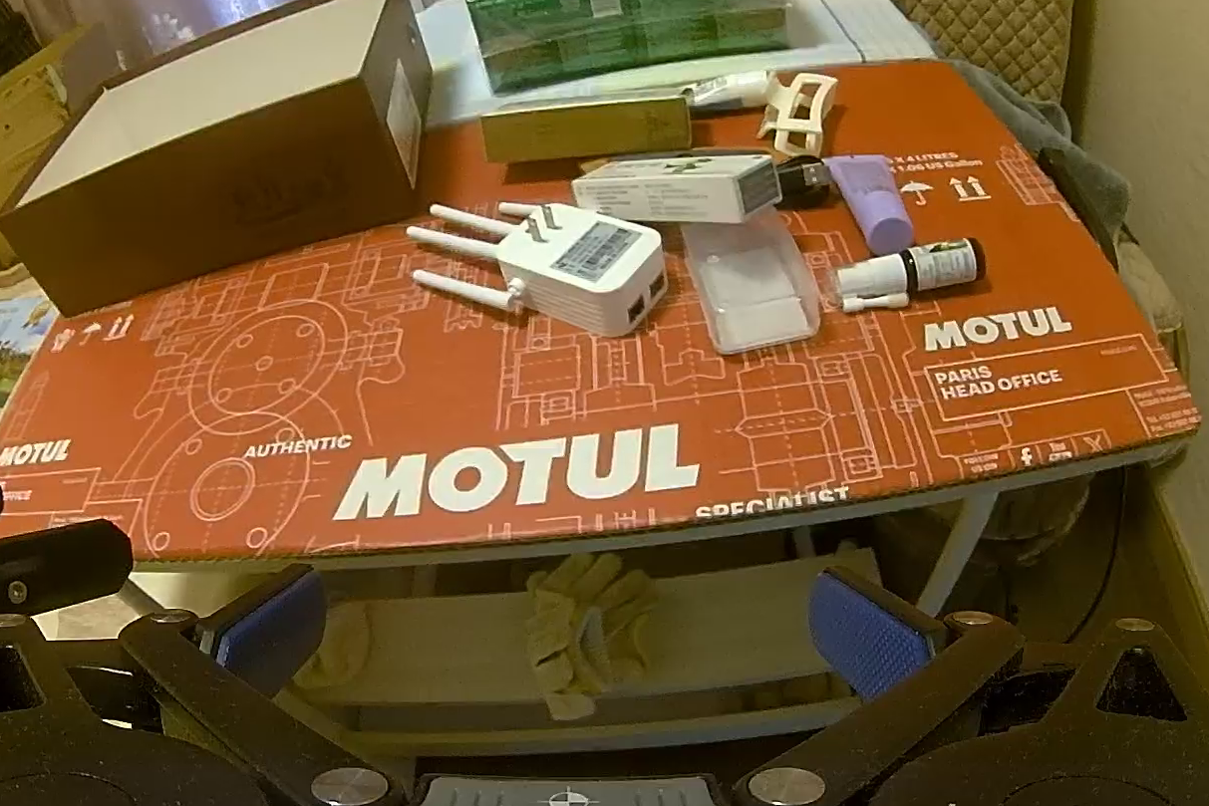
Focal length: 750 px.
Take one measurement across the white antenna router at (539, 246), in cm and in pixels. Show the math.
True span ≈ 6.1 cm
Endpoints: (524, 307), (550, 204)
Span in pixels = sqrt((550 - 524)^2 + (307 - 204)^2) = 106 px
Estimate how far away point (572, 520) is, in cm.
33.2
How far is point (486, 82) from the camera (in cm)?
63.9
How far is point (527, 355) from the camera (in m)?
0.405
